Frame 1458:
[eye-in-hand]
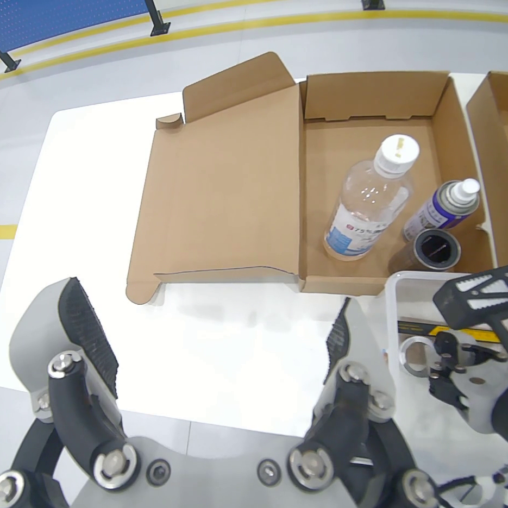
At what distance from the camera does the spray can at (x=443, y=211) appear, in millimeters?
276 mm

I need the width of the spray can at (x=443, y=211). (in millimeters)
42 mm

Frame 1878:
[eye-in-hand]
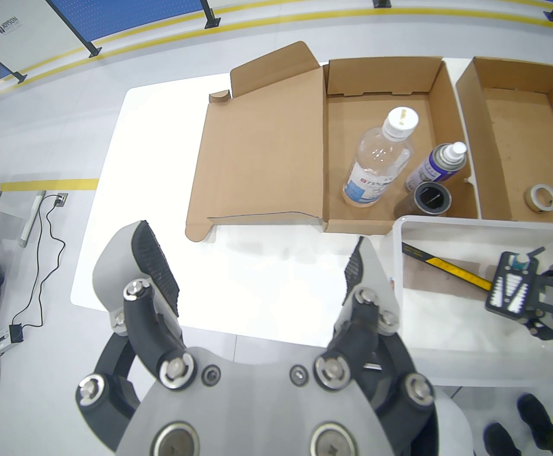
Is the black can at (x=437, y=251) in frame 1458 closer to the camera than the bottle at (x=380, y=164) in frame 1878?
no

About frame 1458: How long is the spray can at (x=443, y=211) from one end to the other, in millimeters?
105 mm

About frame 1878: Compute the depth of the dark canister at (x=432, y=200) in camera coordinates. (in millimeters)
295 mm

